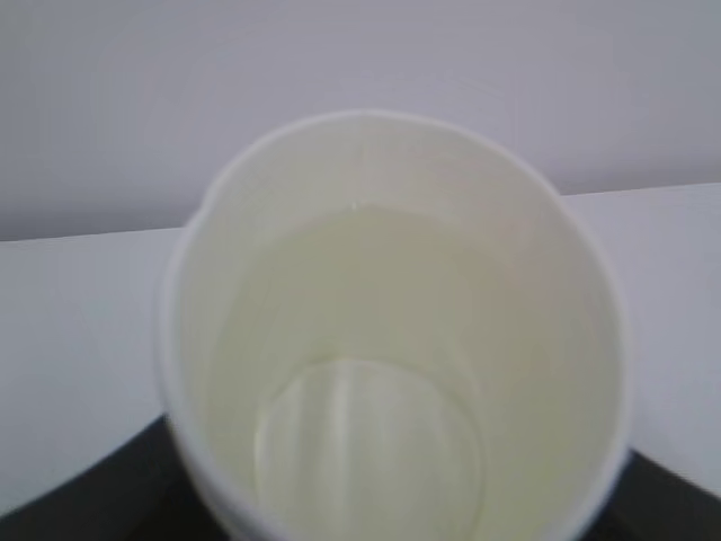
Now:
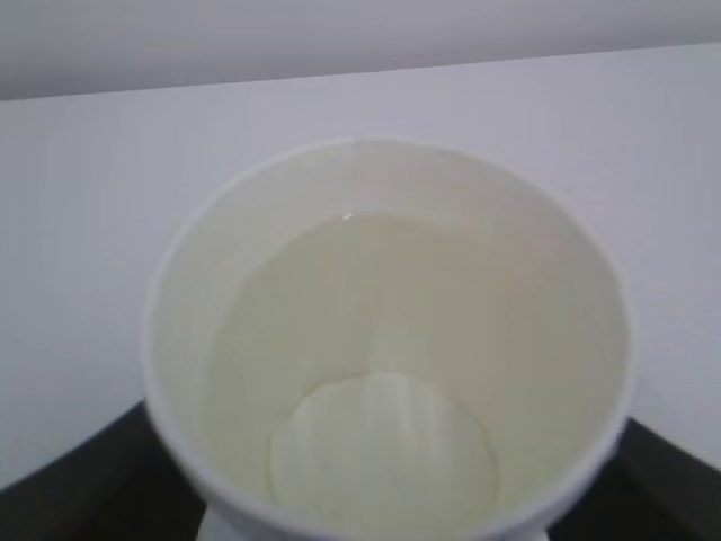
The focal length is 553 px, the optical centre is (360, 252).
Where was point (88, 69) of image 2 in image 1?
[151, 210]
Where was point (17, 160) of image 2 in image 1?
[91, 306]
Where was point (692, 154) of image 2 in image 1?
[692, 317]
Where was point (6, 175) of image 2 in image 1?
[81, 322]
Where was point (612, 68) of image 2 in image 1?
[619, 219]
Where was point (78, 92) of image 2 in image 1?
[140, 229]
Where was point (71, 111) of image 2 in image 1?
[137, 254]
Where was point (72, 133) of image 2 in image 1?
[138, 278]
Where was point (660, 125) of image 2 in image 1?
[663, 284]
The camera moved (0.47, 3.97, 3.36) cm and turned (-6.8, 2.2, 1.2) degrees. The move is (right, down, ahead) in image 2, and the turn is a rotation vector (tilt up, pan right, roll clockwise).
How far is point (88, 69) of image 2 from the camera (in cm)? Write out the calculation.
Same point in image 1: (151, 210)
Lens distortion: small
Corrected for the turn = (151, 210) rotated by (6.8, -2.2, -1.2) degrees = (121, 147)
Disparity in y = 147 - 69 = 78 px
Pixels from centre = 147 - 252 = -105 px
Depth = (focal length · move down - pixels from centre · move ahead) / disparity = (553 · 3.97 - (-105) · 3.36) / 78 = (2195.41 - (-352.8)) / 78 = 2548.21 / 78 = 32.7 cm
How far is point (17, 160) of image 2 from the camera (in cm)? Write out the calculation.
Same point in image 1: (91, 306)
Lens distortion: small
Corrected for the turn = (91, 306) rotated by (6.8, -2.2, -1.2) degrees = (66, 247)
Disparity in y = 247 - 160 = 87 px
Pixels from centre = 247 - 252 = -5 px
Depth = (focal length · move down - pixels from centre · move ahead) / disparity = (553 · 3.97 - (-5) · 3.36) / 87 = (2195.41 - (-16.8)) / 87 = 2212.21 / 87 = 25.4 cm
